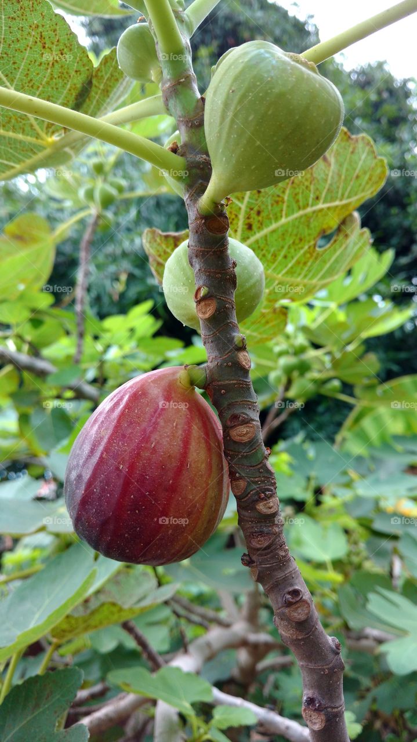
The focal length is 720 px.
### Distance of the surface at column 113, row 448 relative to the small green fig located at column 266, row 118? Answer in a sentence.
The surface at column 113, row 448 lies at a distance from the small green fig located at column 266, row 118 of about 3.7 in.

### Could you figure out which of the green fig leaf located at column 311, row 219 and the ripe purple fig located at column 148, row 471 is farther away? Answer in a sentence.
Of the two, the green fig leaf located at column 311, row 219 and the ripe purple fig located at column 148, row 471, the farther is the green fig leaf.

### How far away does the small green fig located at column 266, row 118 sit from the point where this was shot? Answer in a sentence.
The range from the camera to the small green fig located at column 266, row 118 is 7.2 in.

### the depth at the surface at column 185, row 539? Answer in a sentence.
The z-distance from the camera to the surface at column 185, row 539 is 7.9 in.

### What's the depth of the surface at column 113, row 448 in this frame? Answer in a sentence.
From the lens, the surface at column 113, row 448 is about 7.7 in away.

